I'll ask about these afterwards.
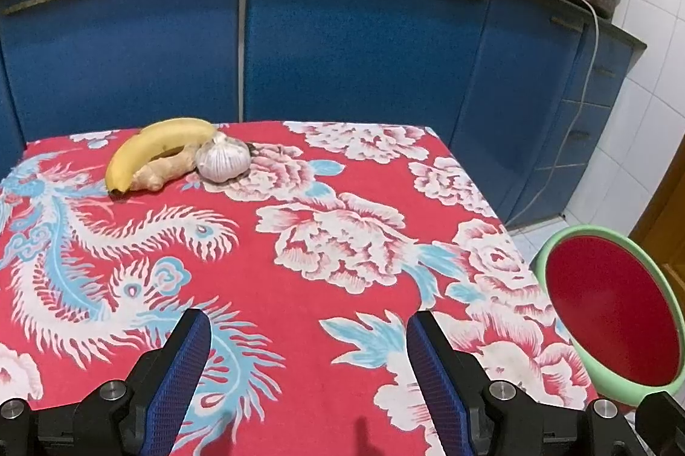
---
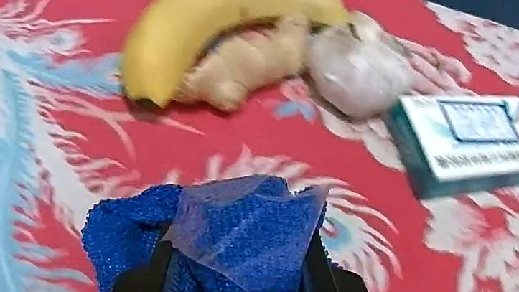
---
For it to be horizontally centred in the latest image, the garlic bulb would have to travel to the left.
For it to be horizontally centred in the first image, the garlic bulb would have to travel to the right.
